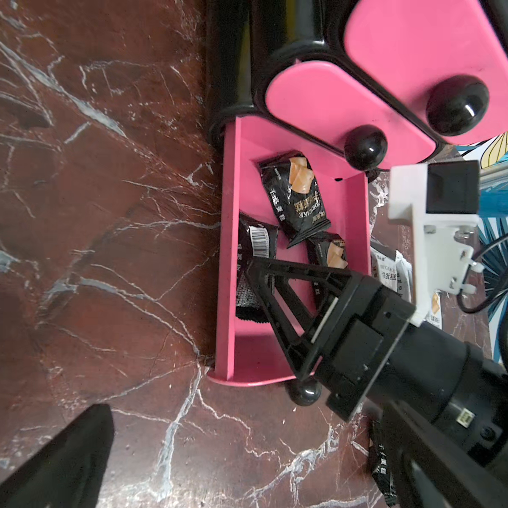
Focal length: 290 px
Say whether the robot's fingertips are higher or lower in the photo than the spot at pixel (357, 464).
higher
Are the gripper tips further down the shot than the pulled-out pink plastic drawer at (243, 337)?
yes
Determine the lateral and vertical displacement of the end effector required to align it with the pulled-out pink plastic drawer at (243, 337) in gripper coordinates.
0.1 in left, 2.9 in down
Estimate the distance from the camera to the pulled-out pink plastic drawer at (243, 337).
approx. 9.0 in
